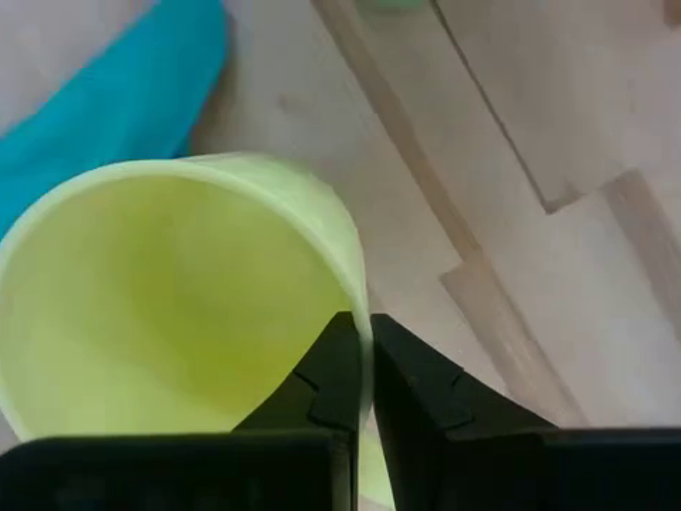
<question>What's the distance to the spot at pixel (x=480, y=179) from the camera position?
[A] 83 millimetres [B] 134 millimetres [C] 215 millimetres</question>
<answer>[C]</answer>
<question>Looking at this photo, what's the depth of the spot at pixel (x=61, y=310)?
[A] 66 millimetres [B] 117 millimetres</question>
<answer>[B]</answer>
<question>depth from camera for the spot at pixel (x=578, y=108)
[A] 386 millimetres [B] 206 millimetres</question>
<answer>[B]</answer>
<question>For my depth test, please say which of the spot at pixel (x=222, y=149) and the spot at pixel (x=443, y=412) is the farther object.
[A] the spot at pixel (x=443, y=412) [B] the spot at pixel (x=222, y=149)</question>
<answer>[B]</answer>
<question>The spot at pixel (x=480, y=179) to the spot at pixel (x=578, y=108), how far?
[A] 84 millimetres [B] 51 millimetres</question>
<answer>[B]</answer>
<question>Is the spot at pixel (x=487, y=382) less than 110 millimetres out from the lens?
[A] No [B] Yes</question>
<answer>[A]</answer>
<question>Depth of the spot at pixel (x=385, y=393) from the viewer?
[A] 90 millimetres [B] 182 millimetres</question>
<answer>[A]</answer>
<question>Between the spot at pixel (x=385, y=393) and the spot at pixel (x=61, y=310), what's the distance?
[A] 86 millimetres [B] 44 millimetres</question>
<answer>[A]</answer>
